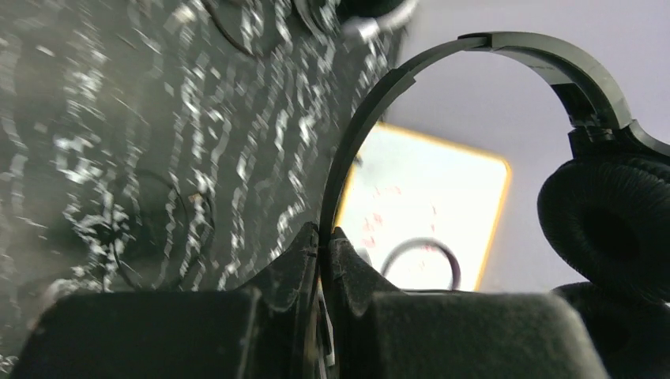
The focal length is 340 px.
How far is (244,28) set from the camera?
40.5cm

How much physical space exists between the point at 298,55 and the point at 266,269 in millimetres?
446

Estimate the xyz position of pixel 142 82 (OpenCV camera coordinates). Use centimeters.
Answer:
(-18.1, -10.7, 32.9)

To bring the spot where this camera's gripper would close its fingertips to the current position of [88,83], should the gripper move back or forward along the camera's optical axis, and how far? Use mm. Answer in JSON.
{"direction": "forward", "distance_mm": 145}

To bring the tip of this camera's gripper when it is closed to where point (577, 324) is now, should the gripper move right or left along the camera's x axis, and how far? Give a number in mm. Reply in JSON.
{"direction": "right", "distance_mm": 26}

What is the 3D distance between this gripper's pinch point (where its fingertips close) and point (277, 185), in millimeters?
369

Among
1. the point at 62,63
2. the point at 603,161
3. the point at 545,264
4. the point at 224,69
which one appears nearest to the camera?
the point at 603,161

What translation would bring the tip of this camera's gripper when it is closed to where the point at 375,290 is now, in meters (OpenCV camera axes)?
(0.013, 0.005, -0.070)

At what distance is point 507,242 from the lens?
620 millimetres

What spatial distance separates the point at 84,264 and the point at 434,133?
62.5cm

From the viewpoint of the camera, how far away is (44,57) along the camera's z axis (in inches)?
10.56

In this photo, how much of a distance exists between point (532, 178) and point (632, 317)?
51.4 centimetres

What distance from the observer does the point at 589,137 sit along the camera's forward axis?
14.4cm

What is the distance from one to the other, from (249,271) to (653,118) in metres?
0.653

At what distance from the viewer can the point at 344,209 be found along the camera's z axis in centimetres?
62.0

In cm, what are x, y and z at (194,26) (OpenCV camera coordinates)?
(-14.2, -17.6, 35.7)

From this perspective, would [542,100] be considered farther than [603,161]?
Yes

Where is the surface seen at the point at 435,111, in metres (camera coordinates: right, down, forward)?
(0.223, -0.170, 0.713)

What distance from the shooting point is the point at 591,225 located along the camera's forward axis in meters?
0.153

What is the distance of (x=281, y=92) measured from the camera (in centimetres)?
47.4

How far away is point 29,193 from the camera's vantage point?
28.0cm

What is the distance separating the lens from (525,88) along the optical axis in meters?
0.616

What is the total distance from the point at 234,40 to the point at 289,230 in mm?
292

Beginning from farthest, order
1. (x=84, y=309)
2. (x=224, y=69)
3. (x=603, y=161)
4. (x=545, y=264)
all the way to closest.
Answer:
(x=545, y=264)
(x=224, y=69)
(x=603, y=161)
(x=84, y=309)

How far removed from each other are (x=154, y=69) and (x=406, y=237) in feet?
1.543

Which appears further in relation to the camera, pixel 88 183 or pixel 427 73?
pixel 427 73

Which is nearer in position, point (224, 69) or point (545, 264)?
point (224, 69)
